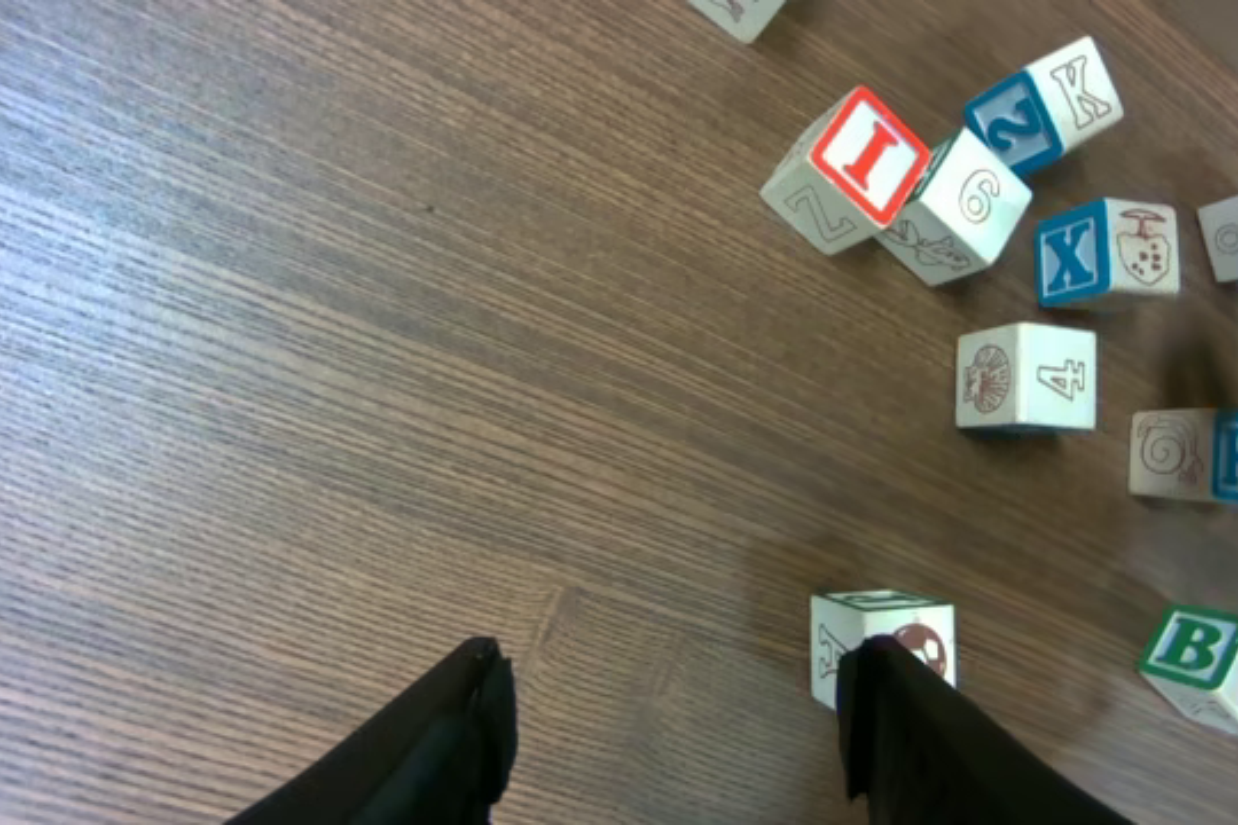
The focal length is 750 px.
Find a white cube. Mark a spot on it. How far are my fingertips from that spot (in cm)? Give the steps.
Where the fingertips would meet: at (678, 677), depth ≈ 9.5 cm
White cube: at (1023, 363), depth ≈ 21.6 cm
Ahead = object depth − fingertip depth = 21.6 − 9.5 = 12.1 cm
Right of the fingertips ≈ 9.9 cm
Down from the fingertips ≈ -4.9 cm
Distance = √(ahead² + right² + down²) = √(12.1² + 9.9² + (-4.9)²) = 16.4 cm
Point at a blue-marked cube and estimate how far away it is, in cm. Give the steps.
Position in the image: (1048, 106)
Edge pixels: (1022, 69), (1069, 150)
Size in the image = √((1069 − 1022)² + (150 − 69)²) = 94 px
Physical size ≈ 2.9 cm
Depth = focal length × physical size ÷ size in the image = 750 × 2.9 ÷ 94 = 23.1 cm
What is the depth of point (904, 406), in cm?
23.7
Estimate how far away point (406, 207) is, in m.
0.191
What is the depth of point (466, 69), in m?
0.198
